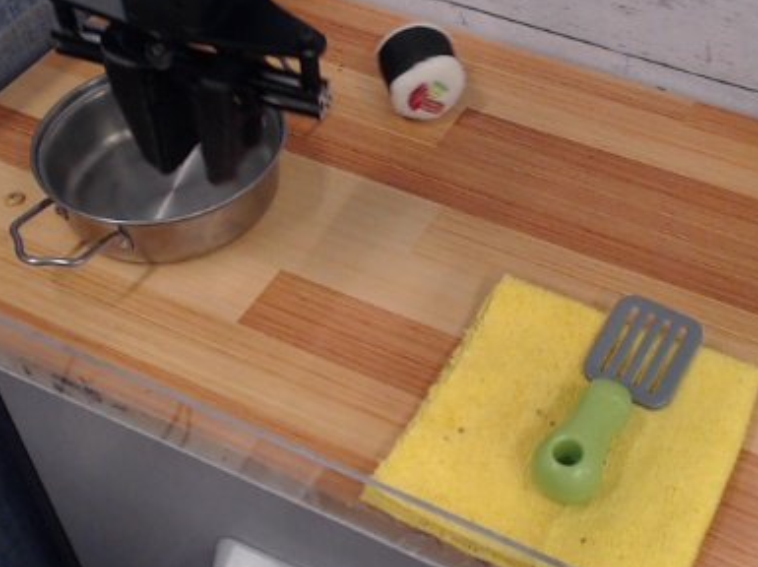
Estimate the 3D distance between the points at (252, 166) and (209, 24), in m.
0.055
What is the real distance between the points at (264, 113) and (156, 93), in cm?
4.1
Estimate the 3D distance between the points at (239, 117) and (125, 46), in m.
0.046
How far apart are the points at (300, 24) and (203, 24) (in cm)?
3.0
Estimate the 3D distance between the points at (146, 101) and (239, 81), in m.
0.041
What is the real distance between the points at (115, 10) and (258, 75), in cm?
5.1
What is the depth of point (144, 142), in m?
0.418
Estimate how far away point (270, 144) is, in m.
0.430
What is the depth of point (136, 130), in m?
0.414
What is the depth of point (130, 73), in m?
0.394
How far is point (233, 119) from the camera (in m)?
0.392
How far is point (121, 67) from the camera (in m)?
0.394
